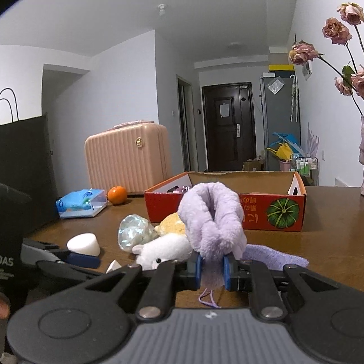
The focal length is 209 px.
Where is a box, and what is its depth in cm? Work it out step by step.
Pixel: (270, 214)
Edge pixels: (266, 213), (299, 213)
Size in the image = 299 - 266 = 33 px
True size ~ 6.0 cm
Depth = focal length * true size / size in the image = 209 * 6.0 / 33 = 38.0 cm
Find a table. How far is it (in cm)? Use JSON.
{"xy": [352, 252], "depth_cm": 27.3}
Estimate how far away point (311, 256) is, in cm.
28.4
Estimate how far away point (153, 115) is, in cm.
274.6
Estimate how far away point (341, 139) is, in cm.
125.2
